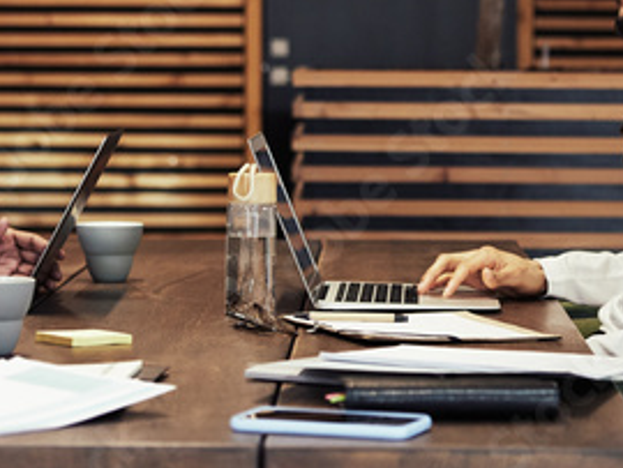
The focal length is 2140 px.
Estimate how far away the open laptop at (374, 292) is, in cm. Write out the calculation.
Opposite edges: (255, 134), (497, 308)
Physical size ≈ 42.9 cm
Size in the image = √((497 - 255)² + (308 - 134)²) = 298 px
Depth = focal length × physical size / size in the image = 2140 × 42.9 / 298 = 308.1 cm
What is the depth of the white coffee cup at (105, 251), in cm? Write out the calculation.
Opposite edges: (76, 231), (143, 231)
Physical size ≈ 10.6 cm
Size in the image = 143 - 76 = 67 px
Depth = focal length × physical size / size in the image = 2140 × 10.6 / 67 = 338.6 cm
